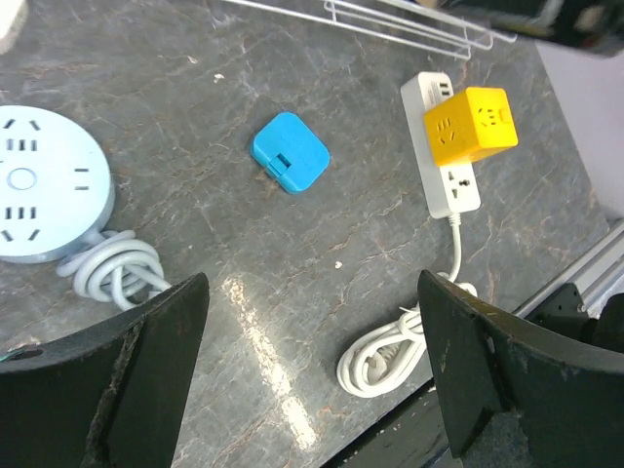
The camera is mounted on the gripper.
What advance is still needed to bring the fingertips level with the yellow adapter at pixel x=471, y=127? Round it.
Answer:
roughly 22 centimeters
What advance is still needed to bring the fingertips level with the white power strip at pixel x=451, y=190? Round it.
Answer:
roughly 22 centimeters
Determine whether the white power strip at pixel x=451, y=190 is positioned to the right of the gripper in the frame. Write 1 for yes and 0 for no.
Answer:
1
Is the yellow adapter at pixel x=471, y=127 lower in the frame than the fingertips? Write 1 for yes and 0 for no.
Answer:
0
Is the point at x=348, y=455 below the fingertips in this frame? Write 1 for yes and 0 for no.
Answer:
1
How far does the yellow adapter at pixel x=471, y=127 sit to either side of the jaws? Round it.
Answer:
right by 14 centimeters
